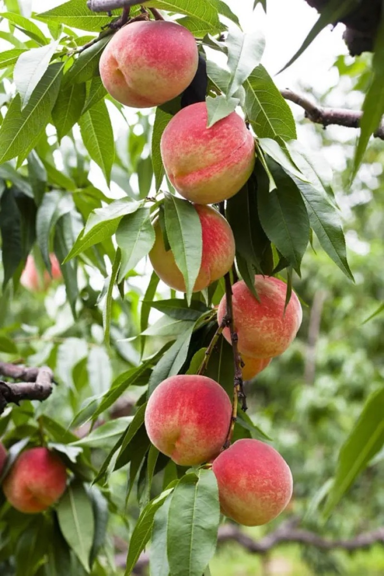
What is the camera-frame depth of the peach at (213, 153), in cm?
125.9
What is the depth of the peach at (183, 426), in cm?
127.0
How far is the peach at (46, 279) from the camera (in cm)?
308.4
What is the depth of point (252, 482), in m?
1.249
